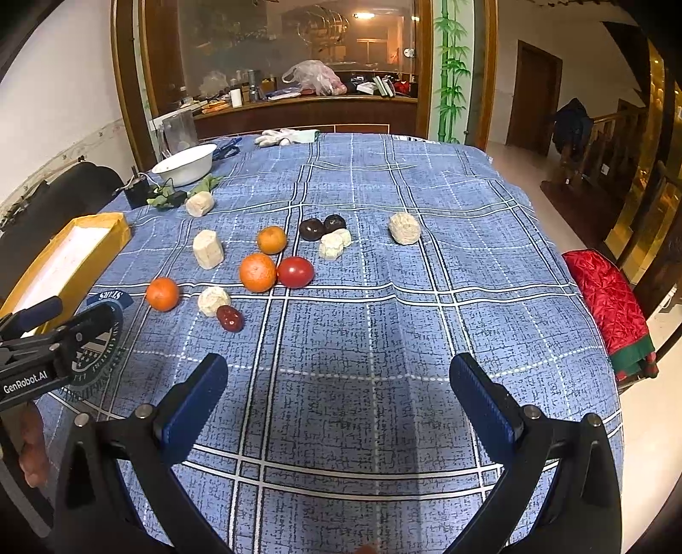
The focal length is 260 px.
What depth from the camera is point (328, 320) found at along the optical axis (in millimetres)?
213

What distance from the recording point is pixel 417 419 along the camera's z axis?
149mm

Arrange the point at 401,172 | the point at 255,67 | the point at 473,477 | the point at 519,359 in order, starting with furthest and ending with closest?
the point at 255,67 > the point at 401,172 > the point at 519,359 > the point at 473,477

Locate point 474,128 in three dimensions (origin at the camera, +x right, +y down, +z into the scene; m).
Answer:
(0.554, -0.616, 0.825)

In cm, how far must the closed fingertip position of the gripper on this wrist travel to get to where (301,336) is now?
7.9

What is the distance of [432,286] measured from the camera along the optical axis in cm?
23.6

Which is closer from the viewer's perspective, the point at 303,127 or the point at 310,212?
the point at 310,212

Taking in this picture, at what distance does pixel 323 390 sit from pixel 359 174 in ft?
1.17

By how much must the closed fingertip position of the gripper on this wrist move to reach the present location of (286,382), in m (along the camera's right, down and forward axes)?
(-0.037, 0.035, 0.044)

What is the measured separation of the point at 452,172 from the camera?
412 mm

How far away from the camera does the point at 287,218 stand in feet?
1.06

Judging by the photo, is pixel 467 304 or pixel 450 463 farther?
pixel 467 304

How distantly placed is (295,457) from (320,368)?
0.07m

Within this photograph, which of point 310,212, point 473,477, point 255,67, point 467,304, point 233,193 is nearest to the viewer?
point 473,477

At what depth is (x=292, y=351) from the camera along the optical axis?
19.3 centimetres

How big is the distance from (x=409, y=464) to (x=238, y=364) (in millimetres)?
141

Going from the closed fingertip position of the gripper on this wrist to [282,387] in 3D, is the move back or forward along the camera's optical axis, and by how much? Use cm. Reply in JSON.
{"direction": "forward", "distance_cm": 4.2}

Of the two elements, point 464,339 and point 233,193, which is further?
point 233,193

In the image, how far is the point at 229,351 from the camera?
194 millimetres

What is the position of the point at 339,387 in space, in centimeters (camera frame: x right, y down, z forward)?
(0.1, 7.3, 17.1)

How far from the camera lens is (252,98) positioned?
34.85 inches

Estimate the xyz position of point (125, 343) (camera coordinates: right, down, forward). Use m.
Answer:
(-0.213, 0.063, 0.194)

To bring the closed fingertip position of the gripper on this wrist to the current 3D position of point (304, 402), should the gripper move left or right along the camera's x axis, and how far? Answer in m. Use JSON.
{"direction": "left", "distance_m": 0.023}

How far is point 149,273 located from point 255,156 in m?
0.36

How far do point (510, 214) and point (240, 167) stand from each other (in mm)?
494

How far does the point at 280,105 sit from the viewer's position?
0.79 metres

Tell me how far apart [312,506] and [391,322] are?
0.490ft
